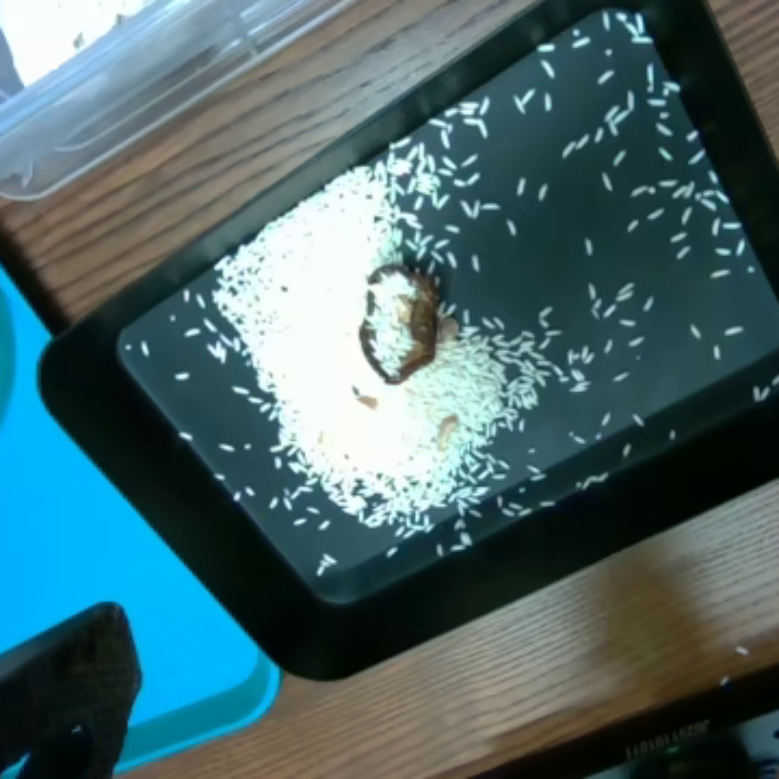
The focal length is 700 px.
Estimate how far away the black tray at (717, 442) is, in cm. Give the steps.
Physical size ≈ 19.4 cm
Edge pixels: (344, 139), (554, 579)
Size in the image = sqrt((554 - 344)^2 + (579 - 139)^2) = 488 px
Distance = focal length * physical size / size in the image = 700 * 19.4 / 488 = 27.8 cm
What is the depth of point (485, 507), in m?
0.320
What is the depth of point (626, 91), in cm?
25.1
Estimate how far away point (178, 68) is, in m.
0.253
